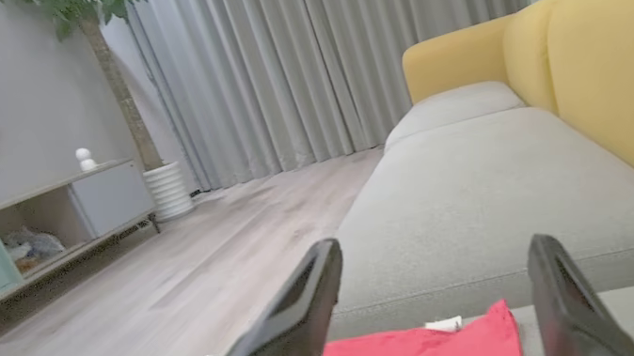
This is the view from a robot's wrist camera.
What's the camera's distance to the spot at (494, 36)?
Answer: approximately 256.8 cm
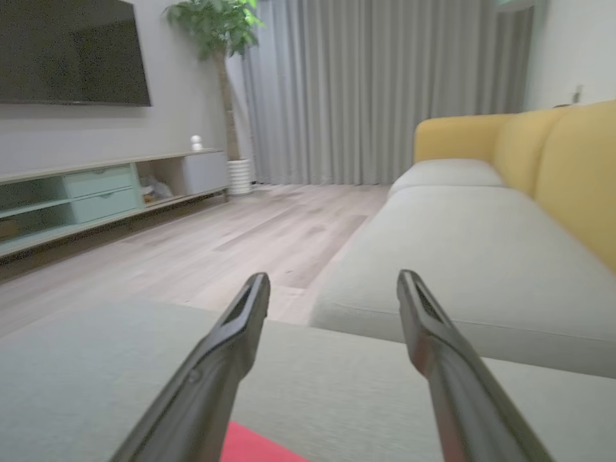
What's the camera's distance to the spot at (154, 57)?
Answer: approximately 275.4 cm
